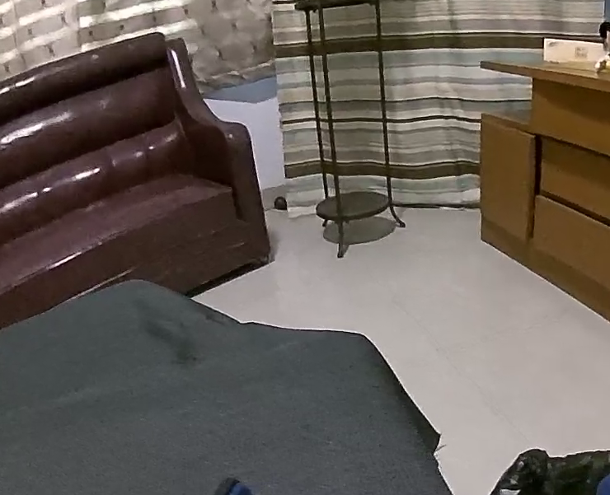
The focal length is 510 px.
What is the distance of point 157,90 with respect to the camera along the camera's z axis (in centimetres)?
190.4

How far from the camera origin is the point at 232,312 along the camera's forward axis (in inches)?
60.58

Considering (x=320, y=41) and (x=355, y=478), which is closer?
(x=355, y=478)

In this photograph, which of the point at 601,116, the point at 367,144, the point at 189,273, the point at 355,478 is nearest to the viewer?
the point at 355,478

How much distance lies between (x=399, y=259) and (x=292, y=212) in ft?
2.22

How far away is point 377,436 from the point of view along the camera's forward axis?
243mm

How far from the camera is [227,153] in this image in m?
1.66

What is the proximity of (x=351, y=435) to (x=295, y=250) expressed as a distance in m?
1.61

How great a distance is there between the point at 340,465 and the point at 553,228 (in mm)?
1285

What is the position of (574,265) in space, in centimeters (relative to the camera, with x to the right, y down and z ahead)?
(73.6, 3.0, 125.8)

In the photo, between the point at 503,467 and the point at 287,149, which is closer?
the point at 503,467

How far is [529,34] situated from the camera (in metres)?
1.56

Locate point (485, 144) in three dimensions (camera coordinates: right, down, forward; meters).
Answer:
(0.549, -0.341, 1.514)

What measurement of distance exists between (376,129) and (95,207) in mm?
1067

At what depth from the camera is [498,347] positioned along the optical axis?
1150 mm

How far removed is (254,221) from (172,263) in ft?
1.02

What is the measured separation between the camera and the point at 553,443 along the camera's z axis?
838 millimetres

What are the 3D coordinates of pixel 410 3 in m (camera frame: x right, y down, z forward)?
(0.335, -0.932, 1.729)

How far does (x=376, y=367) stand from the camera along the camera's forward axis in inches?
11.79

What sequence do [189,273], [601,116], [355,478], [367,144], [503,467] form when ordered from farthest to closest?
[367,144] > [189,273] > [601,116] > [503,467] > [355,478]

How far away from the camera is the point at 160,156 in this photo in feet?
6.11

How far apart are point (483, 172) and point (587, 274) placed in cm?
51.0

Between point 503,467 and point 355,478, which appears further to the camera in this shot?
point 503,467
